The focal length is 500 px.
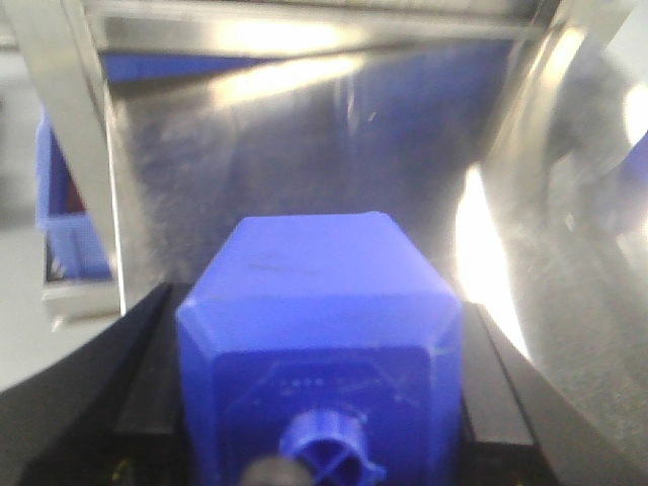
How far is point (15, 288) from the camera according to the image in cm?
121.8

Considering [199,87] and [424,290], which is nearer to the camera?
[424,290]

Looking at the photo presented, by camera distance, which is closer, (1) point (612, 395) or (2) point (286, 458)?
(2) point (286, 458)

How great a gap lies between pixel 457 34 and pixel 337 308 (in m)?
0.633

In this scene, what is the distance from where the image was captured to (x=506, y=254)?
16.37 inches

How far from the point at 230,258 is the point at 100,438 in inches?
1.54

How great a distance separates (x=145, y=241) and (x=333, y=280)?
0.330m

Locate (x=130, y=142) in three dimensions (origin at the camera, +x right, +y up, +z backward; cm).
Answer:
(-16.4, 7.2, -45.4)

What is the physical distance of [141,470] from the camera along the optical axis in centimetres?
7.5

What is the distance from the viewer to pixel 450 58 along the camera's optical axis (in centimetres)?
60.4

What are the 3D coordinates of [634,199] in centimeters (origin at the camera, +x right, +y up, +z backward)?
(30.5, 2.0, -47.4)

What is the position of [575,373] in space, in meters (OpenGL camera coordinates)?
(0.185, -0.106, -0.353)

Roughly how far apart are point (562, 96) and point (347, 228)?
0.549 meters

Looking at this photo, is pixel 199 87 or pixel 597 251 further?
pixel 199 87

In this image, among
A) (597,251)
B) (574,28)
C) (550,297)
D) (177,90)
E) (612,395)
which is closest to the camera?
(612,395)

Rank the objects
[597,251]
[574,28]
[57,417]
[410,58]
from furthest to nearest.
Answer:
[574,28] → [410,58] → [597,251] → [57,417]

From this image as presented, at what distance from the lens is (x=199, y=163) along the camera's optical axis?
17.55 inches

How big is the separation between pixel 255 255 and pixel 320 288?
0.93 inches

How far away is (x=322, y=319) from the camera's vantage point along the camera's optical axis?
75 mm

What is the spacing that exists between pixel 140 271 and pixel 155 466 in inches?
12.26

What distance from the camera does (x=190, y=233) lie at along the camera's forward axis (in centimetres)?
39.5

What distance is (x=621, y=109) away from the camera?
1.867 feet

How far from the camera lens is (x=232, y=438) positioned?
0.075 m
